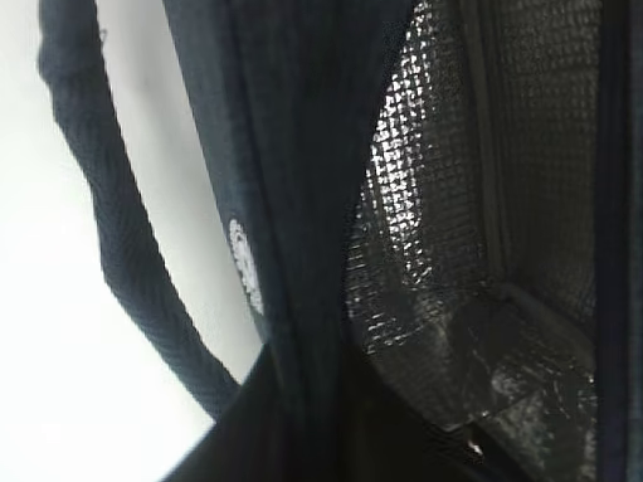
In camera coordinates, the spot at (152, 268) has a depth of 22.1 cm.
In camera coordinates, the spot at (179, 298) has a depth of 22.6 cm.
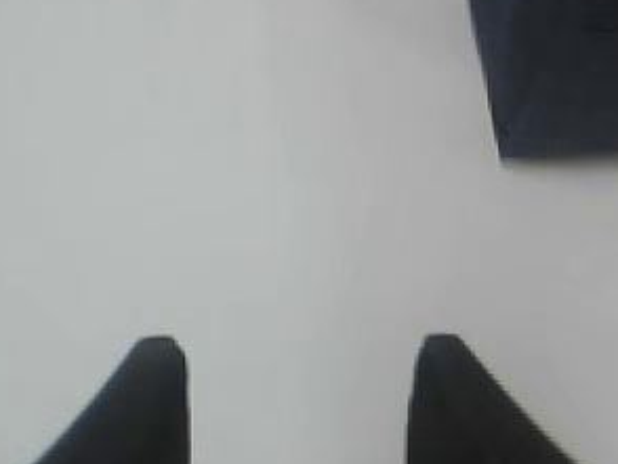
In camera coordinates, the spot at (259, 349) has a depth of 33.7 cm.
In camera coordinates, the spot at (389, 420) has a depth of 32.3 cm.
